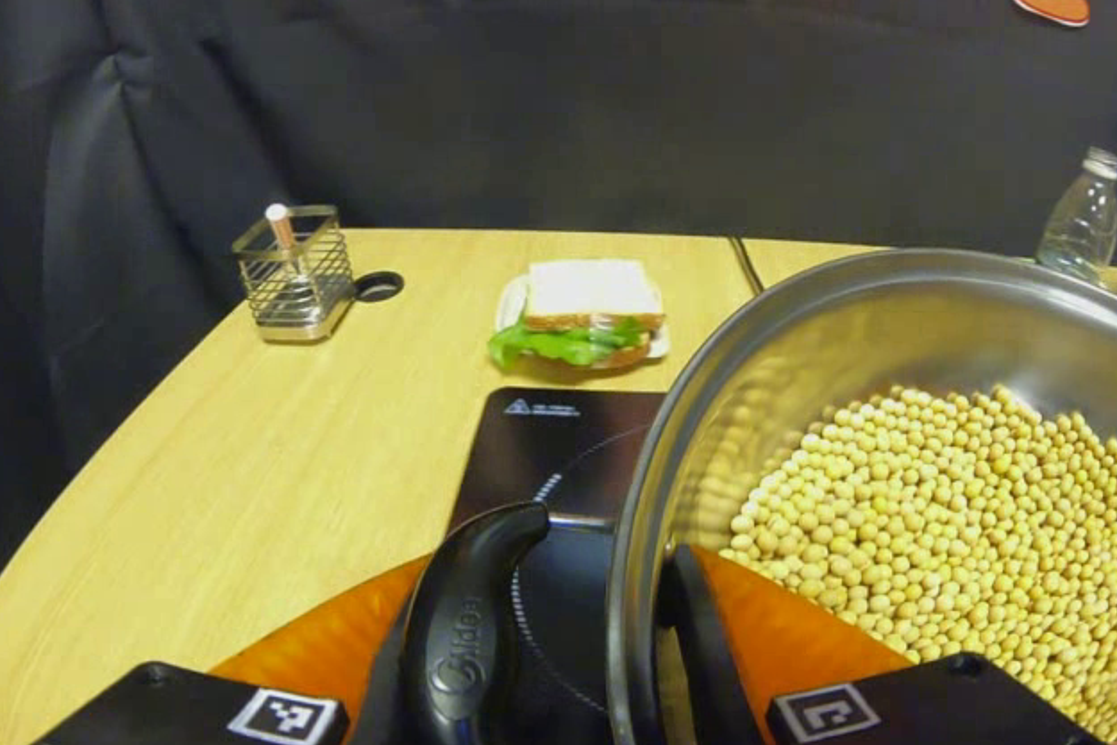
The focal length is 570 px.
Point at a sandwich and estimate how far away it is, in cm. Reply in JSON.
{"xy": [590, 318], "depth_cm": 42.3}
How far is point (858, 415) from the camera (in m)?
0.206
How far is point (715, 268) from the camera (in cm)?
57.7
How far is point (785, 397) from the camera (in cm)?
19.3
